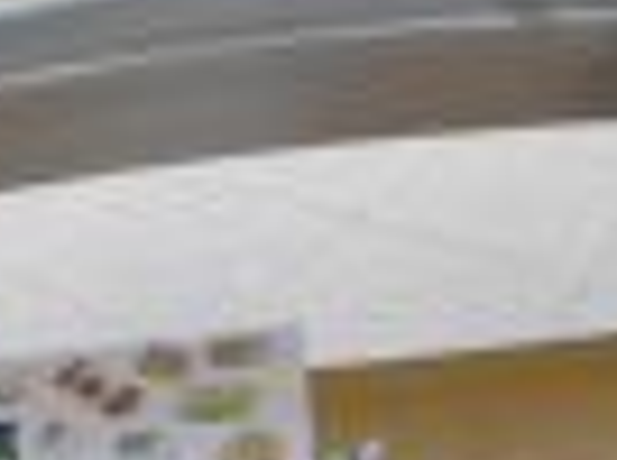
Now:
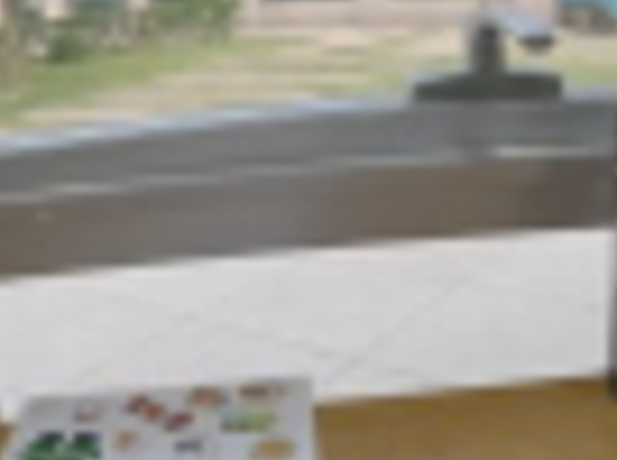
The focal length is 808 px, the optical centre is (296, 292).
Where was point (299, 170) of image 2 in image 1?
[277, 43]
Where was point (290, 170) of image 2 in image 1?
[264, 44]
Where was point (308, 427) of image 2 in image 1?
[300, 410]
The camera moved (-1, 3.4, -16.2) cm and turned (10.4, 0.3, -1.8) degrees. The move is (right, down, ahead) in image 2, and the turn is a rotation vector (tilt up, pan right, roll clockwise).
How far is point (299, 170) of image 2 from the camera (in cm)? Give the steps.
Match in image 1: (277, 43)
Lens distortion: too large to triangulate
Depth ≈ 54.4 cm
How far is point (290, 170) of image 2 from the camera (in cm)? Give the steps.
Match in image 1: (264, 44)
Lens distortion: too large to triangulate
Depth ≈ 54.4 cm
